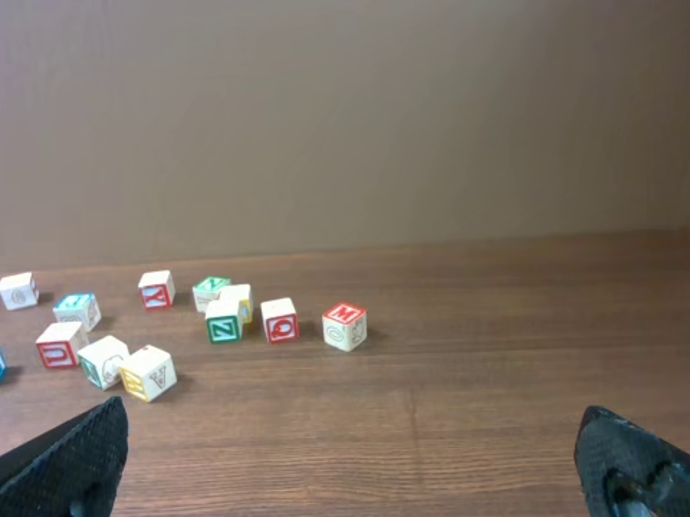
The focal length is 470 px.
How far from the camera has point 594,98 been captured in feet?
1.84

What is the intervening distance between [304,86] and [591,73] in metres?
0.34

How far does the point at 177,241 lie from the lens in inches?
24.62

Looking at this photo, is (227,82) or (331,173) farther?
(331,173)

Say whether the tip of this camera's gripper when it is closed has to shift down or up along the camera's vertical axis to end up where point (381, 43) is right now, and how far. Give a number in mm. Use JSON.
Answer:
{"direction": "up", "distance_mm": 280}

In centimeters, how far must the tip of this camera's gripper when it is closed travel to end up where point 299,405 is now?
28.3

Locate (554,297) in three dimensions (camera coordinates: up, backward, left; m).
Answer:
(-0.042, -0.485, -0.220)

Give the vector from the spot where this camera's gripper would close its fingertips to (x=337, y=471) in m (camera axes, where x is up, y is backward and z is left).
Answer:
(-0.105, -0.211, 0.006)

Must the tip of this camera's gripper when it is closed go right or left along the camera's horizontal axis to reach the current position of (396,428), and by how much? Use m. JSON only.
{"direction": "right", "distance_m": 0.036}

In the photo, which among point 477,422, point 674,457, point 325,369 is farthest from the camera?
point 325,369

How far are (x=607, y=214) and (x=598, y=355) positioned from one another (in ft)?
1.00

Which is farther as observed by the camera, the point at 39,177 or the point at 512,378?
the point at 39,177

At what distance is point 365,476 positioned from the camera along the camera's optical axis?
0.30 m

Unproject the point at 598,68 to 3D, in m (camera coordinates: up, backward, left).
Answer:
(0.227, -0.546, -0.302)

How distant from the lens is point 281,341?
44.3 centimetres

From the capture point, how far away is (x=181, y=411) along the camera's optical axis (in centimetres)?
36.5

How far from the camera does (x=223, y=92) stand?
0.55 meters

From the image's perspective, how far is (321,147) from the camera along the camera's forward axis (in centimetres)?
57.7

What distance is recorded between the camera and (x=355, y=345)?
42.7cm

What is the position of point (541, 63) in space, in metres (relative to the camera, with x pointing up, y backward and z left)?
(0.230, -0.542, -0.232)

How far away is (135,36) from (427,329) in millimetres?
450

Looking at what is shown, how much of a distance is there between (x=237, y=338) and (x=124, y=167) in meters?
0.29

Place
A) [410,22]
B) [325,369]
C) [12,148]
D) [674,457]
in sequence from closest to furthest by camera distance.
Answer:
1. [674,457]
2. [325,369]
3. [410,22]
4. [12,148]

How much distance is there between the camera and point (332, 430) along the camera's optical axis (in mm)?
338

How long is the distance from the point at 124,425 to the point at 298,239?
53.7cm

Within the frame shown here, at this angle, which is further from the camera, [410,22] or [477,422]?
[410,22]

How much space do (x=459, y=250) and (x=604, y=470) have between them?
530 mm
